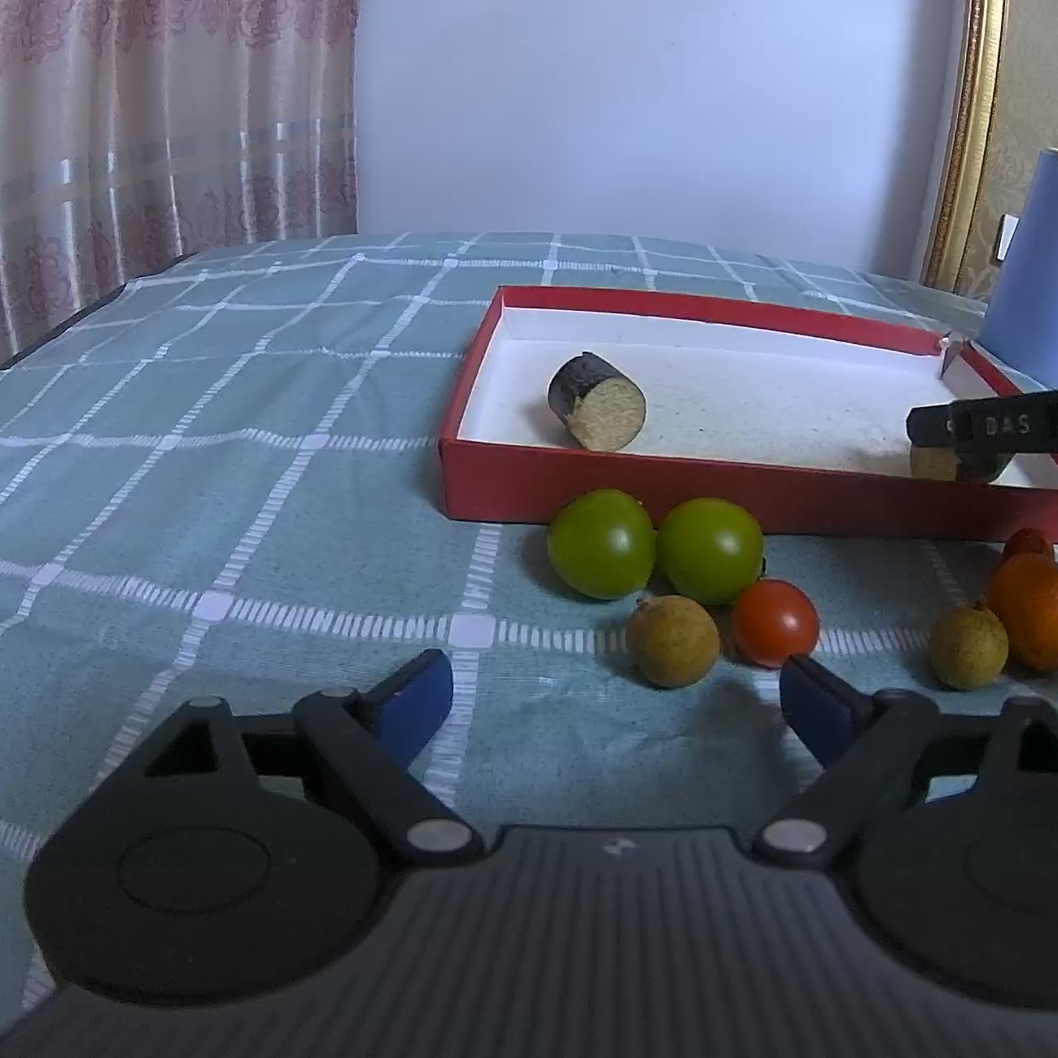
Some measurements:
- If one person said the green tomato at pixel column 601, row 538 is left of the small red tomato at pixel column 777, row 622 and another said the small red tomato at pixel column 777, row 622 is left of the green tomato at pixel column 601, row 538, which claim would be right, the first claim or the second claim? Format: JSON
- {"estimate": "the first claim"}
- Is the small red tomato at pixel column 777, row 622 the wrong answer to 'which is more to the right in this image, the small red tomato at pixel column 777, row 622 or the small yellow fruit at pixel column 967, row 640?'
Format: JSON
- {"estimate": "yes"}
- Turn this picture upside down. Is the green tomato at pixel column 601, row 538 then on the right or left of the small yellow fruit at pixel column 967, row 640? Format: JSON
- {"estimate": "right"}
